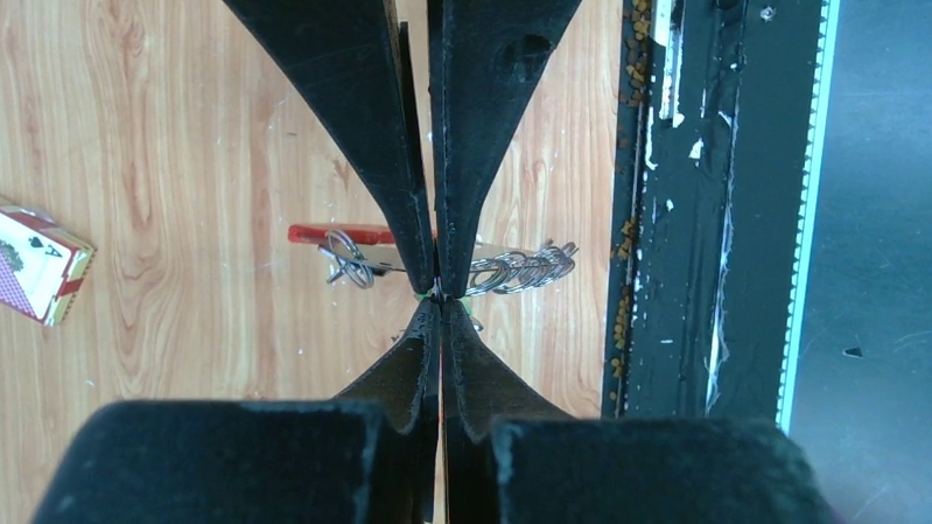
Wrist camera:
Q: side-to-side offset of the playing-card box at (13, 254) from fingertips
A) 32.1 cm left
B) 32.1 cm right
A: A
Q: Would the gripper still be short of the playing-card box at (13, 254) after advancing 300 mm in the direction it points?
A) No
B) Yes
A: A
